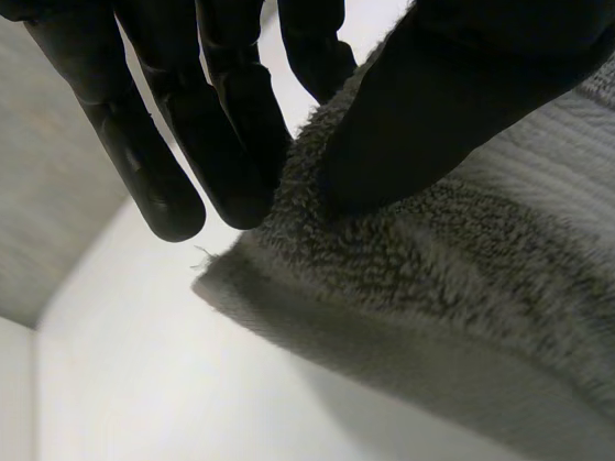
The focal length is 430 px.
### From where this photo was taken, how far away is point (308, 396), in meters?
0.237m

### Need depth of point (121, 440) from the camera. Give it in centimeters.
32.7cm

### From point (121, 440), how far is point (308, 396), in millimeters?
186mm

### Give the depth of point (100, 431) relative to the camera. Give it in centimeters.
35.4cm

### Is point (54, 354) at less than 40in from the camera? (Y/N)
Y

